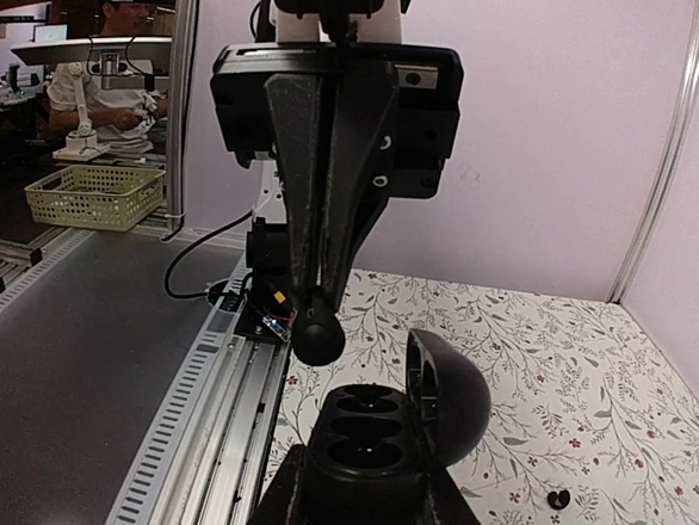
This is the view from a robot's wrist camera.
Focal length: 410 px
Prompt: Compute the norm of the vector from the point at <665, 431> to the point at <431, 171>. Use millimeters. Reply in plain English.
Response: The segment joining the point at <665, 431> and the point at <431, 171> has a length of 599 millimeters.

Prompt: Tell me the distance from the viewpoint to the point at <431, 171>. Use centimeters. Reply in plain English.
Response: Measured from the camera, the point at <431, 171> is 17.3 centimeters away.

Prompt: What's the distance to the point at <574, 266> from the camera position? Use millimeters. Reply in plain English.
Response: The camera sees the point at <574, 266> at a depth of 830 millimeters.

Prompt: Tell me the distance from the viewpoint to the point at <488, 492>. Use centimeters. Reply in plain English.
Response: In this image, the depth of the point at <488, 492> is roughly 37.2 centimeters.

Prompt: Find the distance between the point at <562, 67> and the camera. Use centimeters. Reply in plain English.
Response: Looking through the camera, the point at <562, 67> is about 63.5 centimeters away.

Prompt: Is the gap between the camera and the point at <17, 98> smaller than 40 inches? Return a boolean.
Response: false

